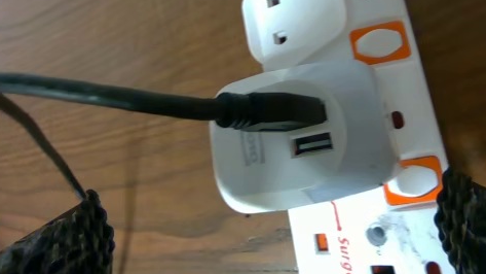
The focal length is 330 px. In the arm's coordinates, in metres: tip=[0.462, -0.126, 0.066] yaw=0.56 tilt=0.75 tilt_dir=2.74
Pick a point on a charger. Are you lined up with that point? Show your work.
Charger: pixel (284, 170)
Going straight down, the gripper lands at: (287, 209)
Error right in the image ≈ 0.000 m
Error up in the image ≈ 0.013 m
Image right, in the arm's axes = (cos(yaw), sin(yaw)) = (cos(0.56), sin(0.56)) = (0.847, 0.531)
Image up, in the arm's axes = (-sin(yaw), cos(yaw)) = (-0.531, 0.847)
Move = error right · image right + error up · image up = 0.000 · (0.847, 0.531) + 0.013 · (-0.531, 0.847) = (-0.007, 0.011) m
New position = tip + move = (0.462, -0.126) + (-0.007, 0.011) = (0.455, -0.115) m
Length of the move = √((-0.007)² + 0.011²) = 0.013 m
Lined up (within 0.02 m)? 0.013 < 0.02, so yes
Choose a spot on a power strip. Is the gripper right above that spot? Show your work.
Power strip: pixel (325, 13)
Going straight down, the gripper lands at: (287, 209)
Error right in the image ≈ 0.007 m
Error up in the image ≈ 0.076 m
Image right, in the arm's axes = (cos(yaw), sin(yaw)) = (cos(0.56), sin(0.56)) = (0.847, 0.531)
Image up, in the arm's axes = (-sin(yaw), cos(yaw)) = (-0.531, 0.847)
Move = error right · image right + error up · image up = 0.007 · (0.847, 0.531) + 0.076 · (-0.531, 0.847) = (-0.034, 0.068) m
New position = tip + move = (0.462, -0.126) + (-0.034, 0.068) = (0.428, -0.058) m
Length of the move = √((-0.034)² + 0.068²) = 0.076 m
Lined up (within 0.02 m)? 0.076 ≥ 0.02, so no
